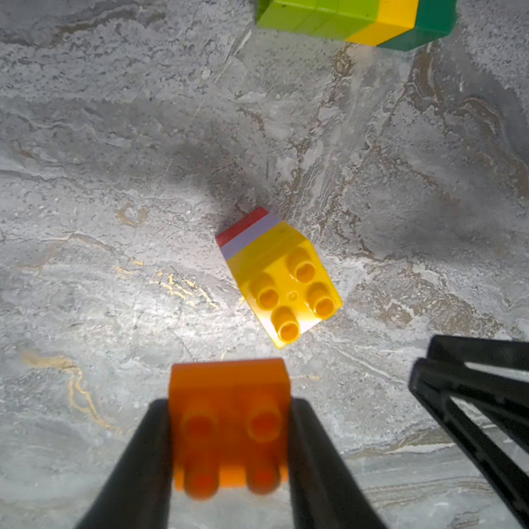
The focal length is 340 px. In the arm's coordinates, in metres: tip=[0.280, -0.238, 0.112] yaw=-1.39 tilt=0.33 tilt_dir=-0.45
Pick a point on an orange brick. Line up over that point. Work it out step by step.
Orange brick: pixel (231, 429)
Going straight down, the gripper lands at: (233, 420)
Offset right in the picture ≈ -0.002 m
Offset up in the picture ≈ 0.004 m
Picture right, in the arm's axes = (cos(yaw), sin(yaw)) = (cos(-1.39), sin(-1.39)) = (0.180, -0.984)
Picture up, in the arm's axes = (-sin(yaw), cos(yaw)) = (0.984, 0.180)
Move = offset right · picture right + offset up · picture up = -0.002 · (0.180, -0.984) + 0.004 · (0.984, 0.180) = (0.004, 0.003) m
New position = tip + move = (0.280, -0.238) + (0.004, 0.003) = (0.284, -0.235) m
Length of the move = √(0.004² + 0.003²) = 0.005 m
Lined up before the move (within 0.02 m)? 0.005 < 0.02, so yes
